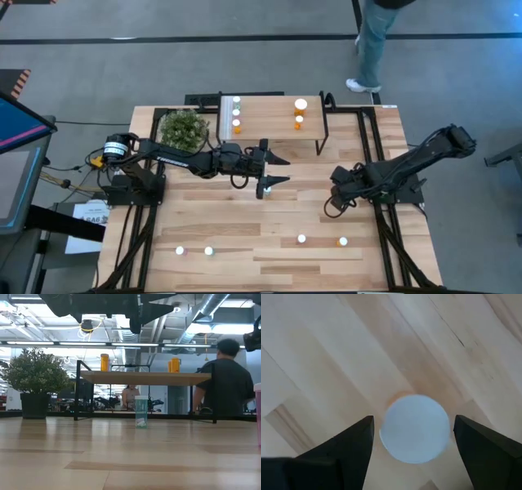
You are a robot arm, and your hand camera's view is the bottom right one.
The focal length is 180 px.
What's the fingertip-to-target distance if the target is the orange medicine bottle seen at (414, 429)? 0.4 centimetres
